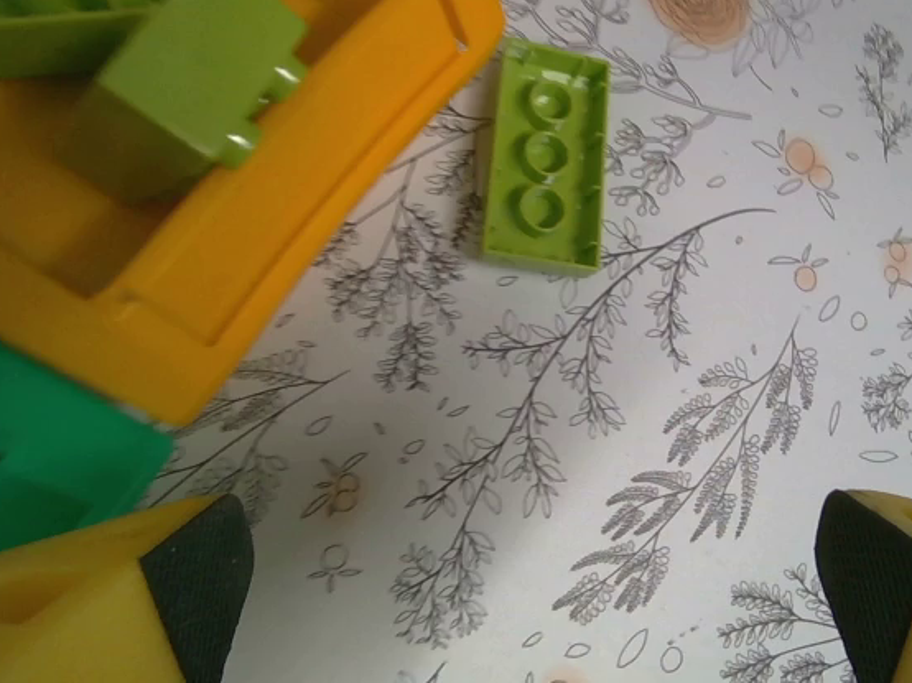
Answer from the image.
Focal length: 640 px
The distance separating the orange bin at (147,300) from the fingertips is 7.3 centimeters.
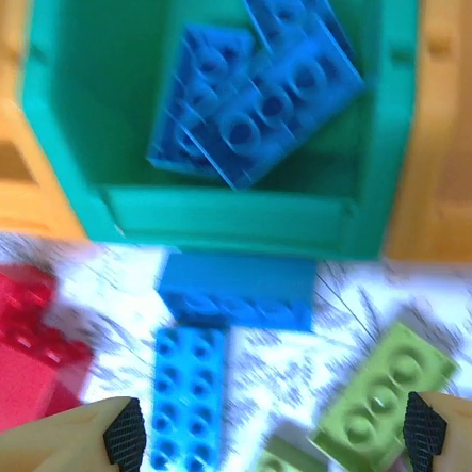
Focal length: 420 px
The distance separating the red lego at (0,361) from the fingertips is 14.8 centimeters.
